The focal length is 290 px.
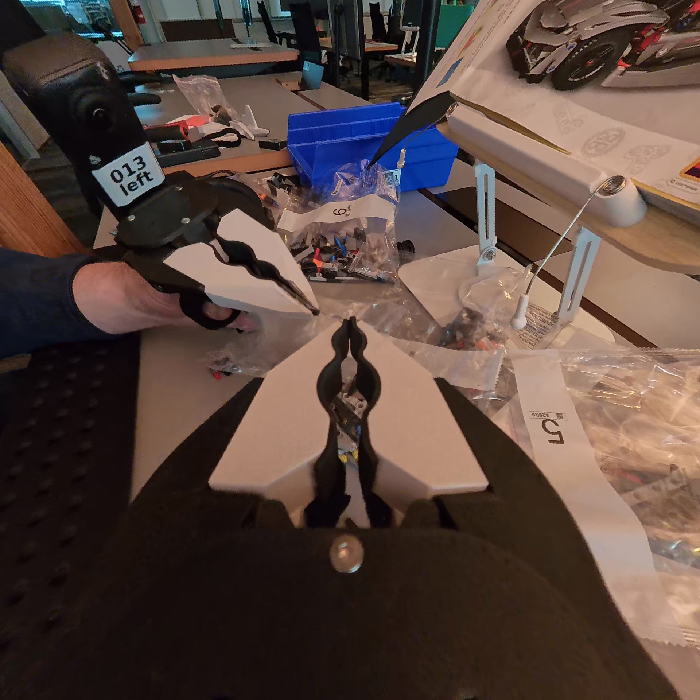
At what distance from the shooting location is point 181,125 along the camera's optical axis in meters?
0.715

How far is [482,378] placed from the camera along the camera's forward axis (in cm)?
24.3

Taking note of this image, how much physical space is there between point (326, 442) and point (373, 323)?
280mm

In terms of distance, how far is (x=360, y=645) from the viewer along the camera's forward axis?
4.0cm

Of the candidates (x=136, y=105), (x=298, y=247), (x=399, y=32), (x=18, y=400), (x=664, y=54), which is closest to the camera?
(x=664, y=54)

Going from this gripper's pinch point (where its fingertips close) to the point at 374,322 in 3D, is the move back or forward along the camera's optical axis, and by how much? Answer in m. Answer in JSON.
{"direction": "forward", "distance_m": 0.195}

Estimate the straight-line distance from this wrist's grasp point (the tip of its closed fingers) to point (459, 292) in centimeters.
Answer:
26.4

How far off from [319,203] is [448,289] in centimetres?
24.7

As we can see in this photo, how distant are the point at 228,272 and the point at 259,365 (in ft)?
0.507

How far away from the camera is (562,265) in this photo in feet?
1.361

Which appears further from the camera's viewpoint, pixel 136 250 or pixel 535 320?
pixel 535 320

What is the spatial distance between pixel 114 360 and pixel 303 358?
0.979 feet

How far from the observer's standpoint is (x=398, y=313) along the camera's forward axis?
35.3 centimetres

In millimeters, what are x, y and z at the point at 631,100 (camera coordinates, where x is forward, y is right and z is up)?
(177, 169, 150)

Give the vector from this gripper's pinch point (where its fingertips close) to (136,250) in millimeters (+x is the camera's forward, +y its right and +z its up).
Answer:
(38, -139, 50)

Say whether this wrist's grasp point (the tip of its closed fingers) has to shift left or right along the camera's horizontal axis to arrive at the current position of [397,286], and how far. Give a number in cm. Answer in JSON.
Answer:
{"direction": "right", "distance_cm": 6.2}

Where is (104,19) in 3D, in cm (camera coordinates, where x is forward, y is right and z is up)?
(377.2, -314.9, 425.0)

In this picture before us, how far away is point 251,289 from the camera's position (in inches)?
6.55

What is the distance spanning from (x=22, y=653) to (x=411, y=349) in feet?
1.054

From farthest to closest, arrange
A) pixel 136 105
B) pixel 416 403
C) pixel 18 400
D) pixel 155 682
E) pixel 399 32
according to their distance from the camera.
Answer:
1. pixel 399 32
2. pixel 136 105
3. pixel 18 400
4. pixel 416 403
5. pixel 155 682

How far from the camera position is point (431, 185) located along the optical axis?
0.589 metres

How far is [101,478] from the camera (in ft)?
0.731

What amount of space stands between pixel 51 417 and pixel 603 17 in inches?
20.21

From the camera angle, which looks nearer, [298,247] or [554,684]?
[554,684]

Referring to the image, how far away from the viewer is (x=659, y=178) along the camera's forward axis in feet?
0.511

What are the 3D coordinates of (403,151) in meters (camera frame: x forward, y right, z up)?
(0.344, 0.062, 0.232)

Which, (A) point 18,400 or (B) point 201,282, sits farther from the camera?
(A) point 18,400
